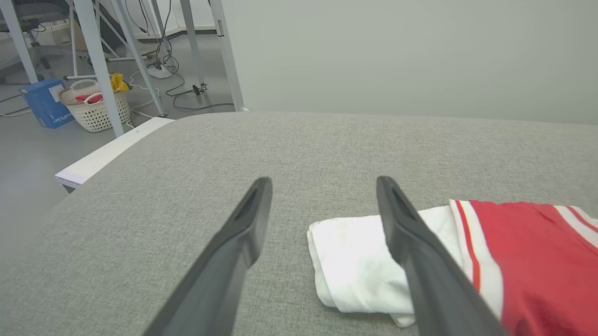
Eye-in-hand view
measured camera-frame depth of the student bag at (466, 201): not in frame
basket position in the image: (95, 106)
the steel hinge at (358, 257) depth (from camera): steel hinge not found
